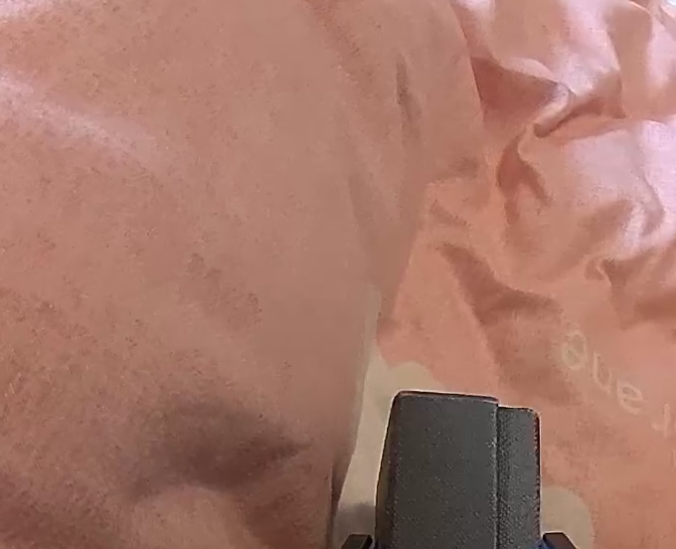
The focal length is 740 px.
measured depth of the pink duvet at (611,130) ... 371 mm.
measured depth of the large pink pillow at (15,210) ... 104 mm.
measured depth of the spot at pixel (196,441) ... 127 mm.
measured depth of the spot at pixel (253,488) ... 145 mm.
measured depth of the spot at pixel (333,45) ... 226 mm.
measured depth of the spot at pixel (527,289) ... 296 mm.
